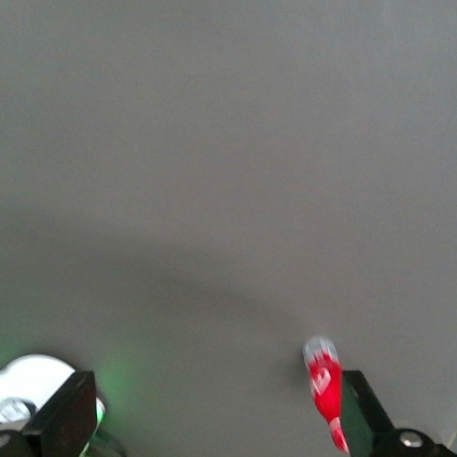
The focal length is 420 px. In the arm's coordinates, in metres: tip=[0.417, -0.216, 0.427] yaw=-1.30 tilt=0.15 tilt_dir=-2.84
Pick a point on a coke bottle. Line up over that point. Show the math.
Coke bottle: pixel (323, 390)
Spot straight below the gripper: (231, 186)
Offset right in the image ≈ 0.115 m
Offset up in the image ≈ -0.255 m
Image right, in the arm's axes = (cos(yaw), sin(yaw)) = (cos(-1.30), sin(-1.30)) = (0.267, -0.964)
Image up, in the arm's axes = (-sin(yaw), cos(yaw)) = (0.964, 0.267)
Move = offset right × image right + offset up × image up = 0.115 × (0.267, -0.964) + (-0.255) × (0.964, 0.267) = (-0.215, -0.179) m
New position = tip + move = (0.417, -0.216) + (-0.215, -0.179) = (0.202, -0.395) m
Distance to move = √((-0.215)² + (-0.179)²) = 0.280 m
Lined up already (within 0.02 m)? 0.280 ≥ 0.02, so no
